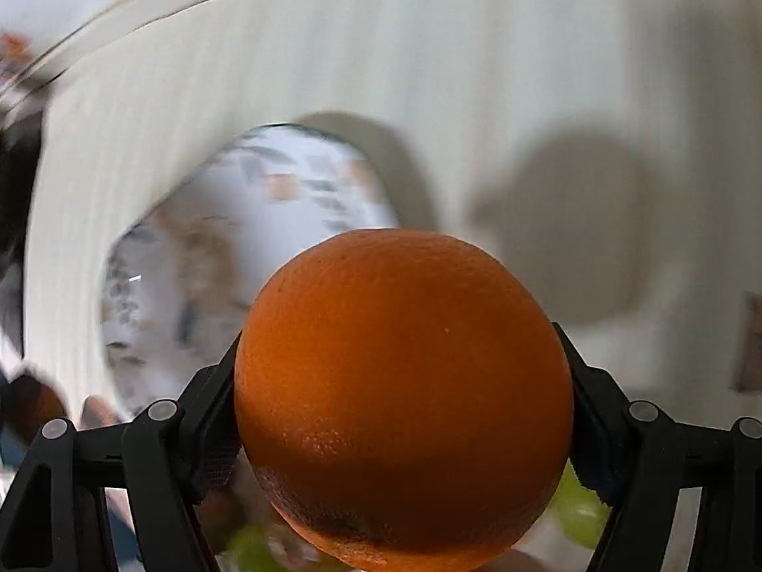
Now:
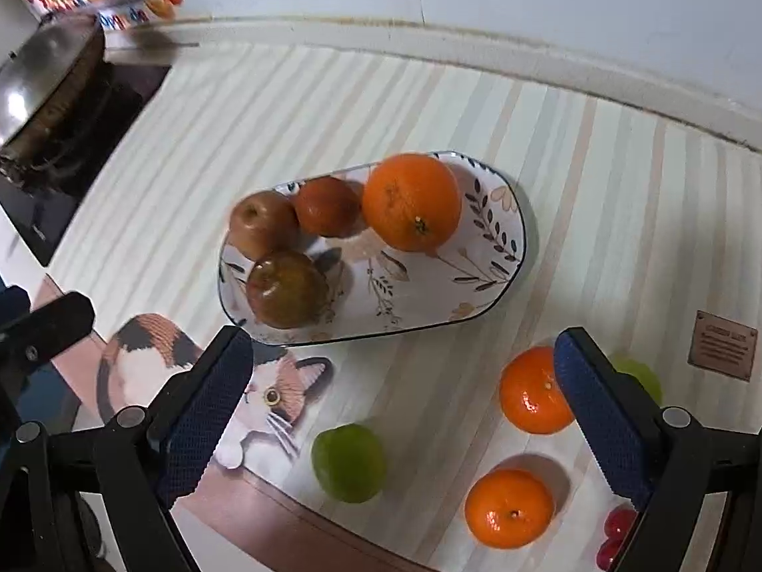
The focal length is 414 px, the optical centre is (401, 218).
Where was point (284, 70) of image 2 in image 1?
[125, 68]
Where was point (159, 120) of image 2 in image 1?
[49, 174]
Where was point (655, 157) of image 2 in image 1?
[632, 15]
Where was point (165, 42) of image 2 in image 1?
[42, 82]
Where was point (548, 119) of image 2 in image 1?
[428, 4]
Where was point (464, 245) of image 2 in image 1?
hidden
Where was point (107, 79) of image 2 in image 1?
[0, 153]
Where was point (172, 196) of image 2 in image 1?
[71, 261]
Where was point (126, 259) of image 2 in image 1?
[63, 339]
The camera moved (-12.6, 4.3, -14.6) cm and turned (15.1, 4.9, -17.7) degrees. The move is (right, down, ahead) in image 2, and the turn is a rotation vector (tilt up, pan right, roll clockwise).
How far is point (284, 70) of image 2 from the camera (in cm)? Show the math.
Same point in image 1: (125, 68)
Lens distortion: too large to triangulate
Estimated depth: about 52.1 cm
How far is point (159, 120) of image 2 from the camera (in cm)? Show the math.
Same point in image 1: (49, 174)
Lens distortion: too large to triangulate
Estimated depth: about 54.0 cm
